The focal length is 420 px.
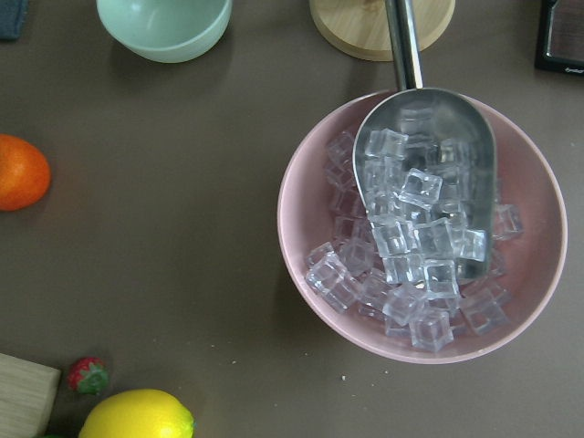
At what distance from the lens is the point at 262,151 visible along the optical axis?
426 mm

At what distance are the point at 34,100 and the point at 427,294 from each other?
45.3 centimetres

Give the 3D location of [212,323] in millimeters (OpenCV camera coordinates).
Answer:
(-75, 99, 393)

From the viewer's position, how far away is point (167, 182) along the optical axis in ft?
1.404

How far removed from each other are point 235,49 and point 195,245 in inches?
8.46

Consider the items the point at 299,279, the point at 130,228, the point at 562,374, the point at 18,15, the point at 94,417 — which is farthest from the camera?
the point at 18,15

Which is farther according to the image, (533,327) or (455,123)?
(533,327)

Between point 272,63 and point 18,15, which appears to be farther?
point 18,15

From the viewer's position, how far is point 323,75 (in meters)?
0.439

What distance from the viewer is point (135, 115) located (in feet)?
1.471

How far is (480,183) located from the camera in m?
0.304

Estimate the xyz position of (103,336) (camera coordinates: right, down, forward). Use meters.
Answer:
(-0.179, 0.112, 0.399)

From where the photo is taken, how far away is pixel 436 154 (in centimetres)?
31.6

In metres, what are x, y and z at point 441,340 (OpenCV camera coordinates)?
(0.105, 0.087, 0.298)

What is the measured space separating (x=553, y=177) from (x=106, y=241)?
39.3cm

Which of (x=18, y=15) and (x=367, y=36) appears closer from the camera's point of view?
(x=367, y=36)

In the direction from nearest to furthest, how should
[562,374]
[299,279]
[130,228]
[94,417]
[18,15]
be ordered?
[299,279] → [94,417] → [562,374] → [130,228] → [18,15]

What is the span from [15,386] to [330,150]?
0.351 meters

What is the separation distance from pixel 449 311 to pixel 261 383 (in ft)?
0.583

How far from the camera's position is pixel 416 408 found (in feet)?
1.184

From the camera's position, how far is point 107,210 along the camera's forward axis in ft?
1.401

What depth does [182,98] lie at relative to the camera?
448 millimetres

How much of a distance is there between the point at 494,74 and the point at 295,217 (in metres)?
0.262
